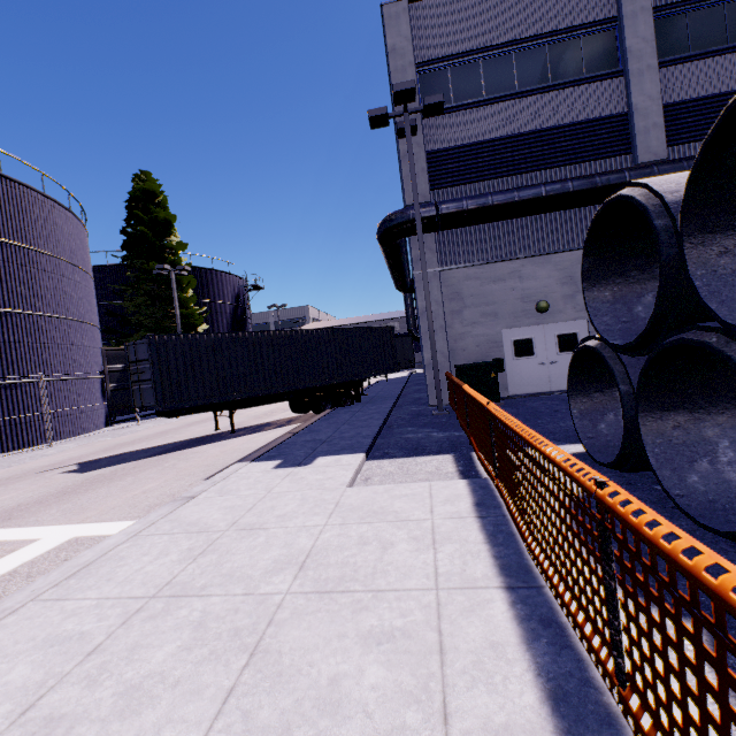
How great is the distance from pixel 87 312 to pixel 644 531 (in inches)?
1032

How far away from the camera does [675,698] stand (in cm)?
141

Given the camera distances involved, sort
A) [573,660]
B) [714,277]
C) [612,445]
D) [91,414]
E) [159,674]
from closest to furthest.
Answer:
[573,660]
[159,674]
[714,277]
[612,445]
[91,414]

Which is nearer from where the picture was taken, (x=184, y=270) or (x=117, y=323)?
(x=184, y=270)

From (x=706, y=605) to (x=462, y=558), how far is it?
66.6 inches

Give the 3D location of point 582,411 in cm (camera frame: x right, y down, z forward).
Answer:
(377, 76, 646)

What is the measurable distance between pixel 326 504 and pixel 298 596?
1951 mm

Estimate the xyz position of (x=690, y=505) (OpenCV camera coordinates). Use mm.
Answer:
(3374, 1438, 3850)

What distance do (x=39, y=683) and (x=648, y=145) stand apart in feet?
60.1

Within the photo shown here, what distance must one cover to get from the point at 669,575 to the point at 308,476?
5.62 m

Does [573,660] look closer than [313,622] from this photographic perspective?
Yes

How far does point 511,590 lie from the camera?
2785mm

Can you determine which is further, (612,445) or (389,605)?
(612,445)

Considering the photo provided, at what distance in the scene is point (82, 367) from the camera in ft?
64.4

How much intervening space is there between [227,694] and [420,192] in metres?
14.6

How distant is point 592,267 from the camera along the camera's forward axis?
17.7ft

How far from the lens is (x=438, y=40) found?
13.6 metres

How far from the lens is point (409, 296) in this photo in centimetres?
3669

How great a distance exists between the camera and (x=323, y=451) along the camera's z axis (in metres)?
8.12

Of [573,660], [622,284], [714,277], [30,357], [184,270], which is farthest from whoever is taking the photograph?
[184,270]

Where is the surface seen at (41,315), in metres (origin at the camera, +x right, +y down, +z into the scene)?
(-15.43, -2.48, 17.42)

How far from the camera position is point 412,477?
6082 mm

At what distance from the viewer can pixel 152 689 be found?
2271 mm
